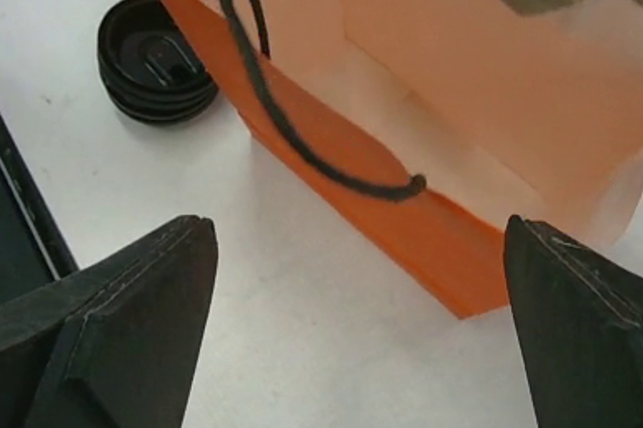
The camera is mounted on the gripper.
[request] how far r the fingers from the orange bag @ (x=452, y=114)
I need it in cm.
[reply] 33.9
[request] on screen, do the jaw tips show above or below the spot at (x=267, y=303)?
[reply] above
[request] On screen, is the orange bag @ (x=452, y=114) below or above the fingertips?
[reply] above
